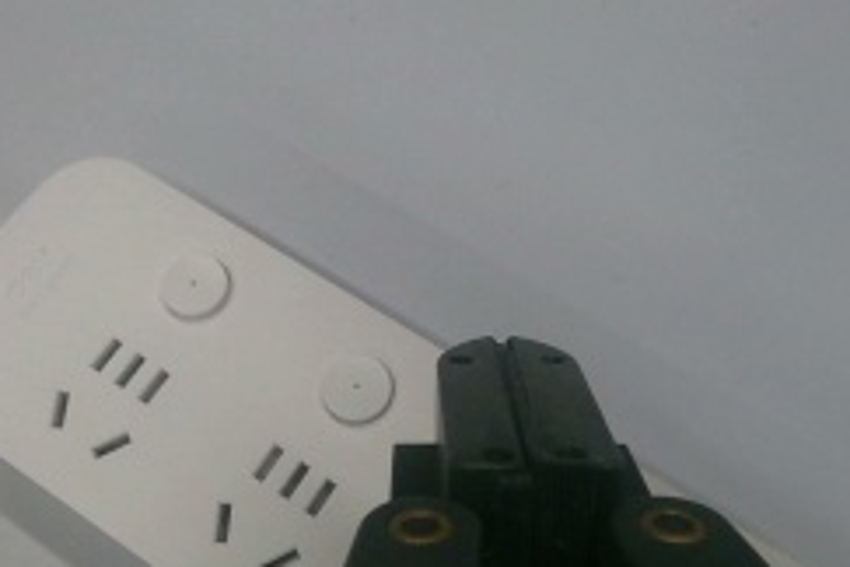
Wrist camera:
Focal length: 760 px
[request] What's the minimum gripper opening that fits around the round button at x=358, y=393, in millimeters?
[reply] 14 millimeters
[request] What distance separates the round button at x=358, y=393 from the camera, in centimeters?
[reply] 15.4 centimeters
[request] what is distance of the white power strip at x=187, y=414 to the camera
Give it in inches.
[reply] 6.0 inches
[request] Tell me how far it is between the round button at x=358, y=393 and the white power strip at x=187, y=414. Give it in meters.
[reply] 0.035 meters
